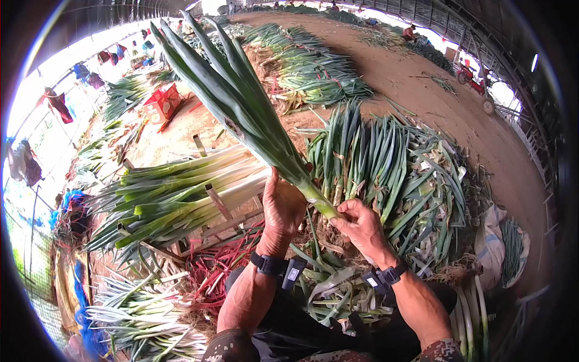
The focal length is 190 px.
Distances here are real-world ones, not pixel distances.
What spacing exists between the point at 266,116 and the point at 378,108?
1.595m

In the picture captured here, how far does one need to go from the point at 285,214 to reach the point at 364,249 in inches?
6.47

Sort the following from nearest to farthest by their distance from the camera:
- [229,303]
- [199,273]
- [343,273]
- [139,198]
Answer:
1. [229,303]
2. [139,198]
3. [343,273]
4. [199,273]

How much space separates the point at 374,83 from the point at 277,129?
214.5 centimetres

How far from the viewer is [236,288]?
29.8 centimetres

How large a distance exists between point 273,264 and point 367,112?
155.4cm

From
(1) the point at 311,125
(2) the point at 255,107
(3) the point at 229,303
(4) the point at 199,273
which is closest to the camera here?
(3) the point at 229,303

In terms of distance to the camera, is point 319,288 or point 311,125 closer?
point 319,288

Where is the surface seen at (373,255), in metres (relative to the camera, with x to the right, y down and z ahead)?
(0.159, 0.138, 0.293)

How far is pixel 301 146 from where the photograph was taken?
4.083 feet

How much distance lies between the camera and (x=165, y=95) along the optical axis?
139.1cm

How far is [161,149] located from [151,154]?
0.340ft

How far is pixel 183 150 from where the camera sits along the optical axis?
123.0 cm

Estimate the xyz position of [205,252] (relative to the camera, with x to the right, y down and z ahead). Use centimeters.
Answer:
(-40.9, 36.5, 81.9)

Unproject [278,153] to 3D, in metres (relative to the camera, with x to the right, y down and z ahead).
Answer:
(-0.015, -0.049, 0.337)

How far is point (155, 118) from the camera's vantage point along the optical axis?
140.6 centimetres

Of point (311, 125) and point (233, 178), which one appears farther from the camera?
point (311, 125)

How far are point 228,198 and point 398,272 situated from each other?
1.974 ft

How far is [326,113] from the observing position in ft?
4.531

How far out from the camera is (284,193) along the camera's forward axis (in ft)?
1.222

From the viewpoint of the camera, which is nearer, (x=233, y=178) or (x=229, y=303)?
(x=229, y=303)

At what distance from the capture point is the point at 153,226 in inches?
19.41

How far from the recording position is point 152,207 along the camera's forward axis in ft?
1.708
